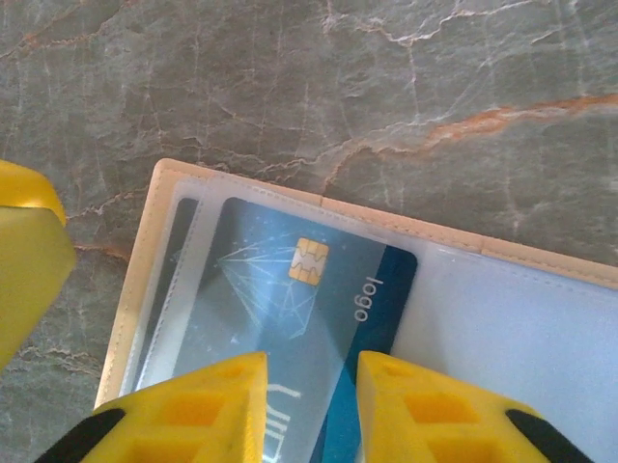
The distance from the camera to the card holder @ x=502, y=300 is 8 cm.
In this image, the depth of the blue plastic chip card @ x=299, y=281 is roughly 10 cm.
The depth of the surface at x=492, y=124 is 9 cm.
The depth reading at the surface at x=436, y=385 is 7 cm.
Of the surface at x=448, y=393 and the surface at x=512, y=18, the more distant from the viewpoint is the surface at x=512, y=18.
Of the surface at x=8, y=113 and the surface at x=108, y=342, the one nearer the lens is the surface at x=108, y=342.
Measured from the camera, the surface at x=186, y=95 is 13 cm away.
